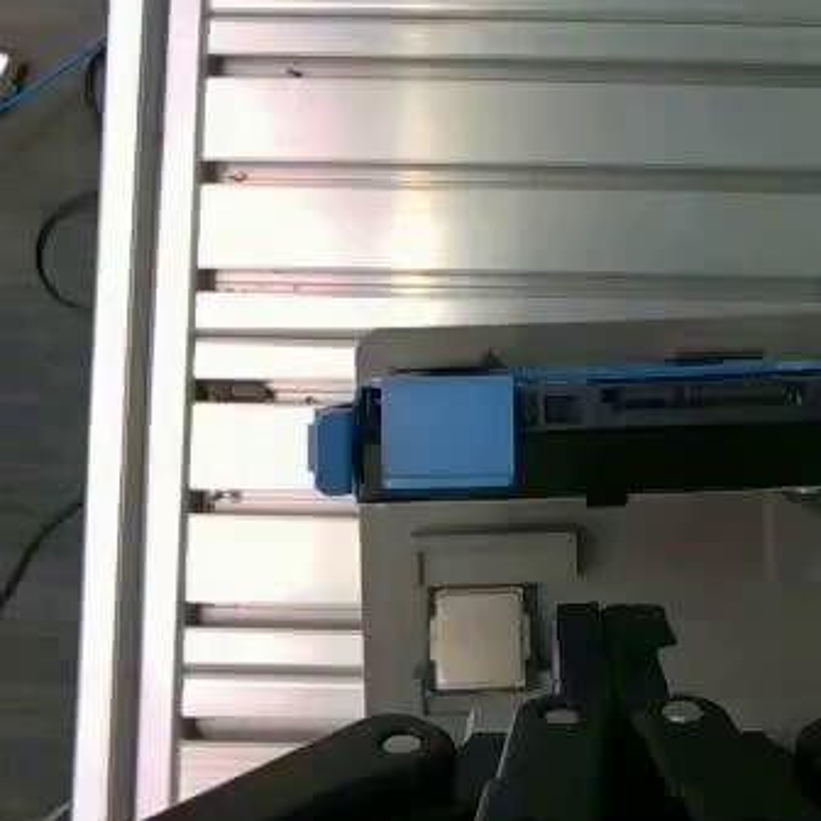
- I need the width of the square chip. Answer in metres. Number only.
= 0.033
- Which of the disk and the square chip is the camera farther from?
= square chip
